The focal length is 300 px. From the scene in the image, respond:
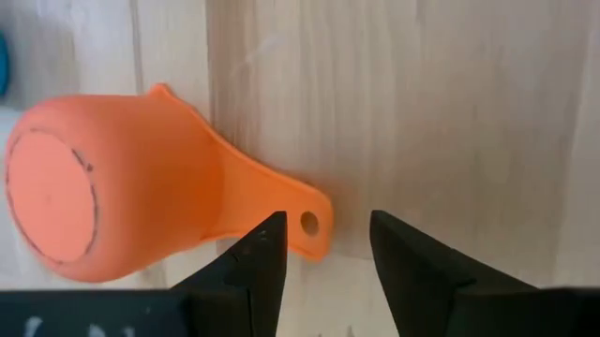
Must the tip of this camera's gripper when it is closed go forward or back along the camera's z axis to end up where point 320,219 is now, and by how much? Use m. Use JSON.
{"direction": "forward", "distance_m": 0.021}

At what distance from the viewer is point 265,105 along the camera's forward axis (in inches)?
5.35

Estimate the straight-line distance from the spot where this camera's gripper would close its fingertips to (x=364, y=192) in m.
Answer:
0.025

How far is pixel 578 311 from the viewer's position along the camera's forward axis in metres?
0.035

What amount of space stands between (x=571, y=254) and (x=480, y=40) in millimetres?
79

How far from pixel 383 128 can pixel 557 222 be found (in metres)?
0.067

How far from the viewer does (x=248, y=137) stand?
0.142 m

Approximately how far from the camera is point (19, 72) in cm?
19.9

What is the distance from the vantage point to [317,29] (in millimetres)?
122

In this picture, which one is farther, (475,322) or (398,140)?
(398,140)

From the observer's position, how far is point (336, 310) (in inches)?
5.54

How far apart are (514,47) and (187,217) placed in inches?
5.51

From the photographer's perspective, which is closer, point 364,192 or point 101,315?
point 101,315

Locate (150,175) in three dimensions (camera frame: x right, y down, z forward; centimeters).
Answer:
(-5.9, 0.2, 11.8)

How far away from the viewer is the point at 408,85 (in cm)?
11.3

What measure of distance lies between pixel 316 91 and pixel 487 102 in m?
0.063

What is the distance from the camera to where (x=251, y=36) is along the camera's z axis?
133 mm

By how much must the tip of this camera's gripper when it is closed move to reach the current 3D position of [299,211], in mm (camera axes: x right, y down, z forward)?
(-11, -2, 24)

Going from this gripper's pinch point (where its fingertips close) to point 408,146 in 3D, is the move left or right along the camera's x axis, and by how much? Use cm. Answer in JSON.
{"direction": "right", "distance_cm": 3.1}

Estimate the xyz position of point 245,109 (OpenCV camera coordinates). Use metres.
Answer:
(-0.026, -0.029, 0.140)

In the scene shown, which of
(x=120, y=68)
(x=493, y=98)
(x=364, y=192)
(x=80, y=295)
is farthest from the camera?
(x=120, y=68)

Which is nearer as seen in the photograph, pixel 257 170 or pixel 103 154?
pixel 103 154

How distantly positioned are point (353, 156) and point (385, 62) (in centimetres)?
3.8

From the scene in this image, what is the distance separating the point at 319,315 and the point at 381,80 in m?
0.110

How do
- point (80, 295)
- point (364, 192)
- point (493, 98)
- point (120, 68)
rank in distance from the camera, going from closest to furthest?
point (80, 295) < point (493, 98) < point (364, 192) < point (120, 68)

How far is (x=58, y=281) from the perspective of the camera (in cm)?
22.5

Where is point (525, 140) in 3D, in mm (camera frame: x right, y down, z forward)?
(76, -10, 102)
